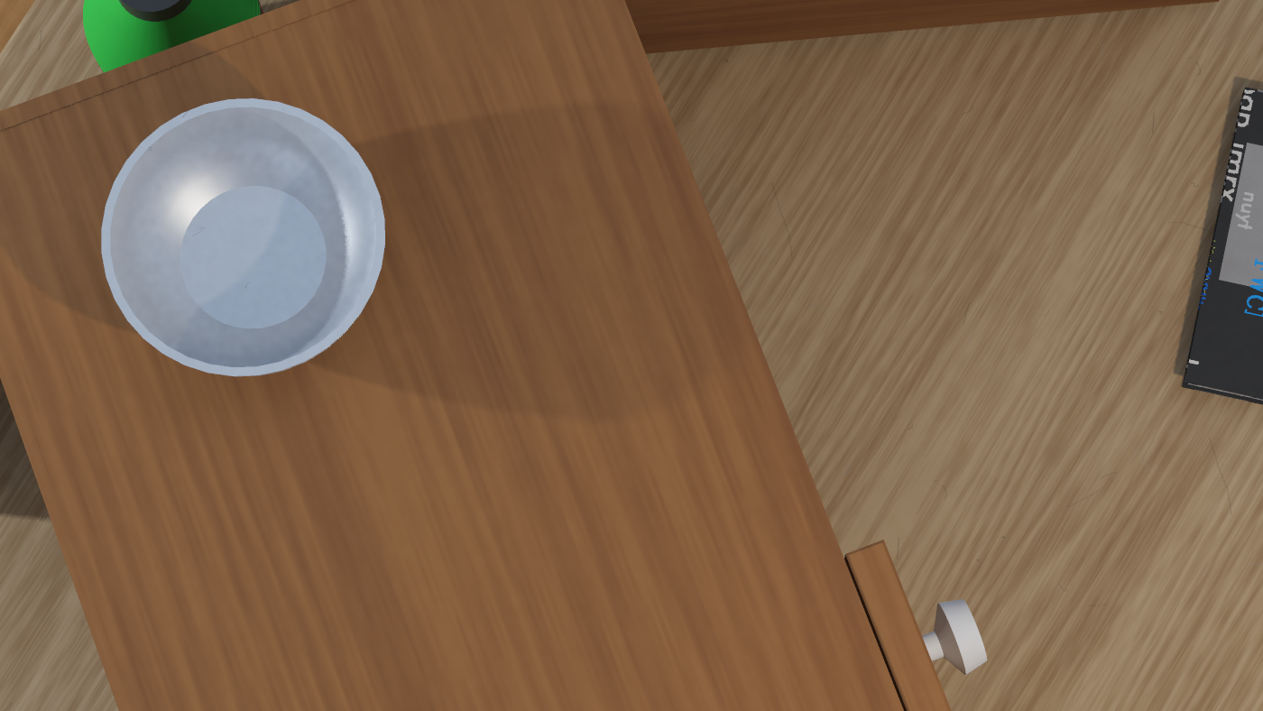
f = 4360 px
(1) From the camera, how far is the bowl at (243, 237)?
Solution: 1.50m
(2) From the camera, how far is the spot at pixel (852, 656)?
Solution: 1.47m
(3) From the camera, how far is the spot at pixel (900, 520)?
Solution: 1.69m
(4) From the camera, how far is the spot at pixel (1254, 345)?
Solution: 1.69m
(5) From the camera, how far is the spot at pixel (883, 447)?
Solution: 1.69m
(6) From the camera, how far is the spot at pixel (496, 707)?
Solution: 1.47m
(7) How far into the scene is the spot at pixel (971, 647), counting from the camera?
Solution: 1.56m
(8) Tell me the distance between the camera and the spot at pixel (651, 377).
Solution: 1.49m
